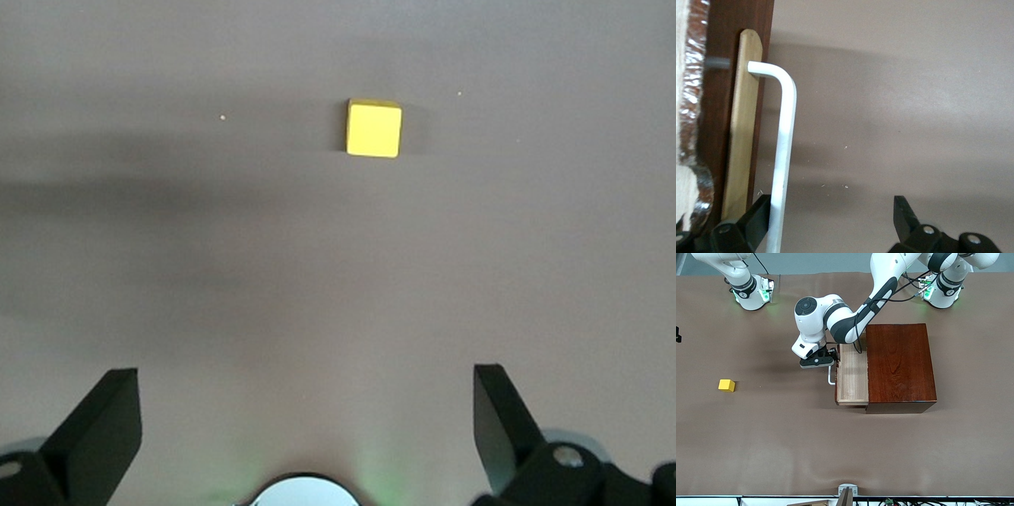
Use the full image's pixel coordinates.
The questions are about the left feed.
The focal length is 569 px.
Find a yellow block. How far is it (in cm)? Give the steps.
Position in the image: (375, 129)
Edges: (371, 157), (375, 100)
Apparent span = sqrt((375 - 371)^2 + (157 - 100)^2) = 57 px
Physical span: about 5.6 cm
Depth = focal length * physical span / apparent span = 569 * 5.6 / 57 = 55.9 cm
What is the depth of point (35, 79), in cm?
57.8
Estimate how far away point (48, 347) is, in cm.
66.0
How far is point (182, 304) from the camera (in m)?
0.648
